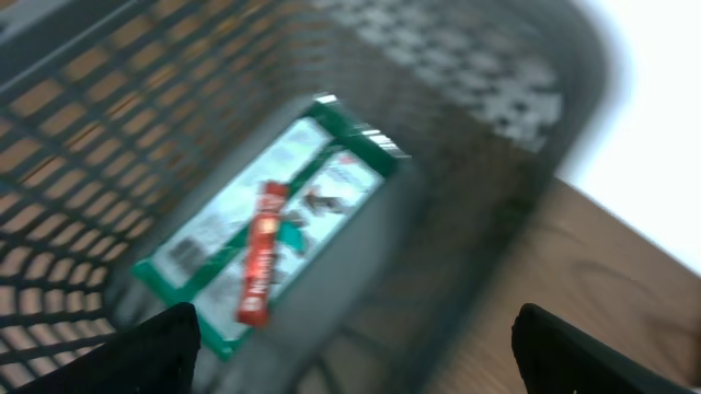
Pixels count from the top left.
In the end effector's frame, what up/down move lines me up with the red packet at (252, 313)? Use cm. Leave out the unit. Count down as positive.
19.7
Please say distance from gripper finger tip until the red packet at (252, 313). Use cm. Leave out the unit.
30.3
